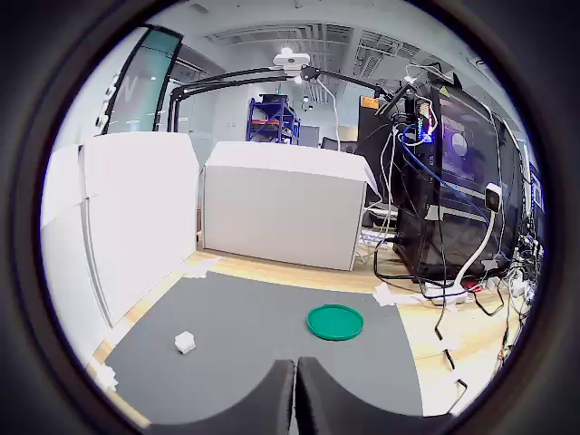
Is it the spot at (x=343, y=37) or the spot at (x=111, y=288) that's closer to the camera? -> The spot at (x=111, y=288).
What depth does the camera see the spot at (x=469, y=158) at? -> About 16.0 inches.
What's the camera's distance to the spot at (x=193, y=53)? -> About 116.7 inches.
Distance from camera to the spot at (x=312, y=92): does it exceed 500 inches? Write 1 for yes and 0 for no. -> 0
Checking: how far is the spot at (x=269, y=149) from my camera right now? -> About 21.1 inches.
